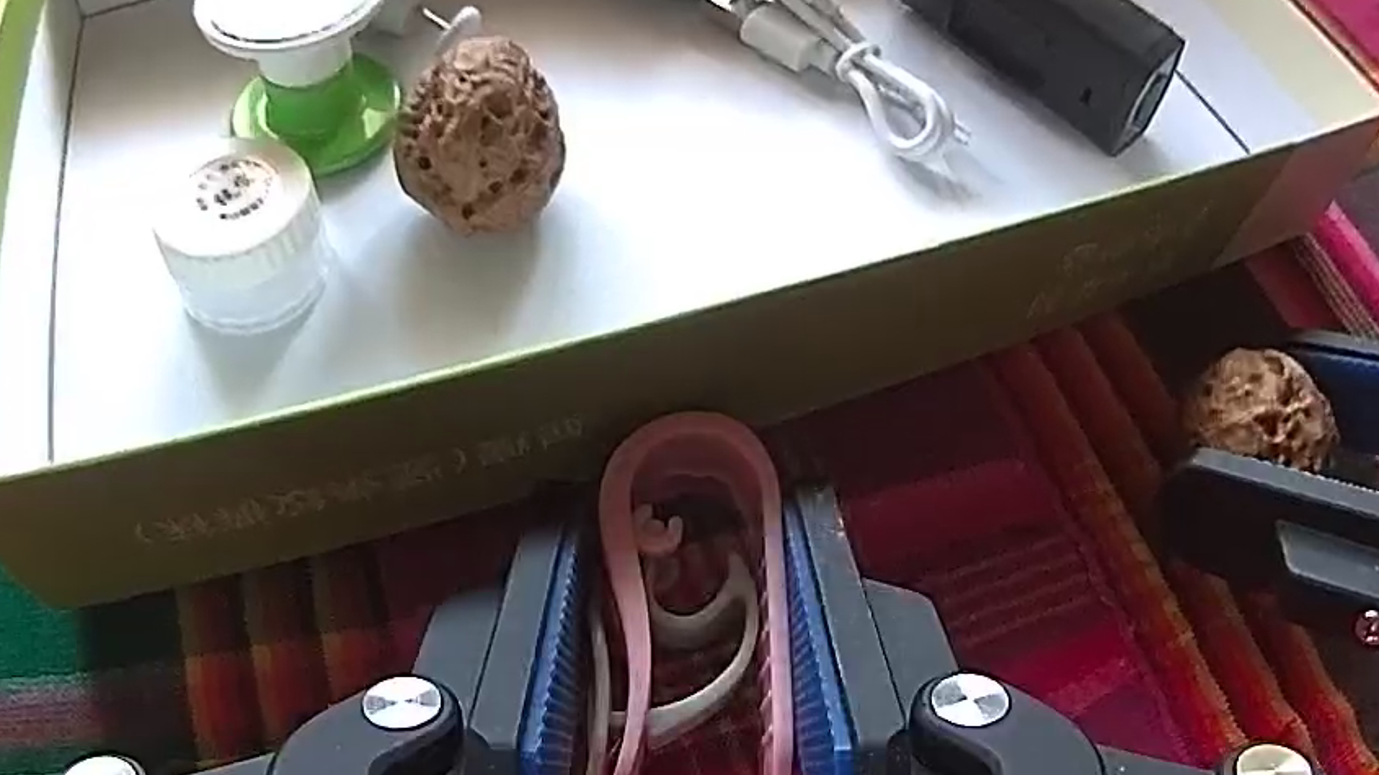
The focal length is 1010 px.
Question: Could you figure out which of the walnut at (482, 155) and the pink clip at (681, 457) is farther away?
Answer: the walnut

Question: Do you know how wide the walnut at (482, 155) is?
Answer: 0.027m

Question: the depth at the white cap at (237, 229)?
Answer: 0.138m

